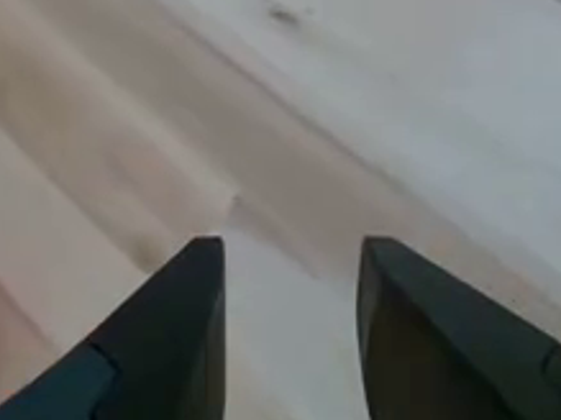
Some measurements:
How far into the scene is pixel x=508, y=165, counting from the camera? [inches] 10.3 in
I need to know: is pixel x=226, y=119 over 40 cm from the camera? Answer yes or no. no
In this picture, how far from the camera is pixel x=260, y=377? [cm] 27.7 cm
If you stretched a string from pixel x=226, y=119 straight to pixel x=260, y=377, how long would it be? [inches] 3.5 in
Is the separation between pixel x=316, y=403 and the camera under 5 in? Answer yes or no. no
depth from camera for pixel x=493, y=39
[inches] 10.6 in
